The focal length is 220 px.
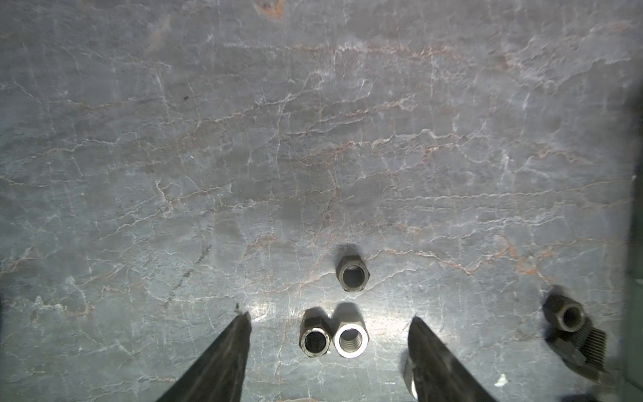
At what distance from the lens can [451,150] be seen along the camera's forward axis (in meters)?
0.158

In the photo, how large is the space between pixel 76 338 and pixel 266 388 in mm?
134

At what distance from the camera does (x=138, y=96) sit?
0.145m

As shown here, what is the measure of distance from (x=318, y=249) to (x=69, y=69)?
192 millimetres

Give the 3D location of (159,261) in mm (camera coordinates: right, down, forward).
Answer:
(-114, 40, 153)

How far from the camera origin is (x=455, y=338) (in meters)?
0.168

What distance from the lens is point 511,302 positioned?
0.553 ft

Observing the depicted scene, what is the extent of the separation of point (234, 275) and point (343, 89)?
14.0 cm

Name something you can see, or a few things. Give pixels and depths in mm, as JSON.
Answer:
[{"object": "silver nut", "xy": [351, 339], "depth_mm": 162}, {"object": "black nut", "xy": [315, 339], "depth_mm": 156}]

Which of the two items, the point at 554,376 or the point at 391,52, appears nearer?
the point at 391,52

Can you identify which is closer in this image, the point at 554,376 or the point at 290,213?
the point at 290,213

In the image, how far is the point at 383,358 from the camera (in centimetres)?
16.7

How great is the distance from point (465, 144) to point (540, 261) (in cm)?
10.1

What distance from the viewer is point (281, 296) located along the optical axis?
0.159m

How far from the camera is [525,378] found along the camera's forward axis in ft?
0.571

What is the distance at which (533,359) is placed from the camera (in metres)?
0.173

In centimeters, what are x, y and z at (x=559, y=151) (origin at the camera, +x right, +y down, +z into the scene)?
(16.7, -3.2, 16.2)
